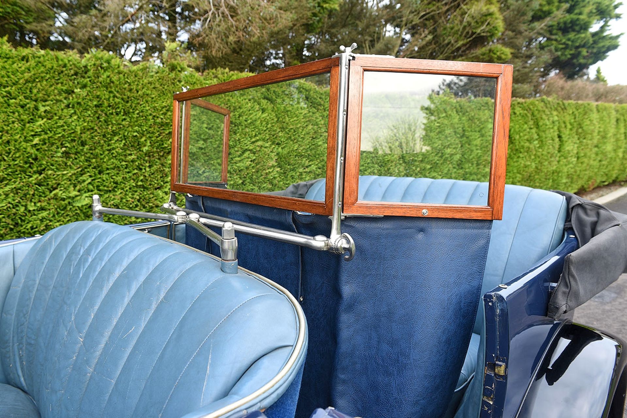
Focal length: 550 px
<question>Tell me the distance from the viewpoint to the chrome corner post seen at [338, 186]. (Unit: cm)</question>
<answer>144.2 centimeters</answer>
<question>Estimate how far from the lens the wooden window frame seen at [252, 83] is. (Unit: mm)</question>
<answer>1675 millimeters</answer>
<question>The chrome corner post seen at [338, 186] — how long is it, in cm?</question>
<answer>55.9 centimeters</answer>
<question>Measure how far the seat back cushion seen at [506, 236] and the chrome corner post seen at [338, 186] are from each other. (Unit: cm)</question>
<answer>97.6 centimeters</answer>
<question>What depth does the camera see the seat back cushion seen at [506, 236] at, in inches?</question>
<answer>83.4 inches</answer>
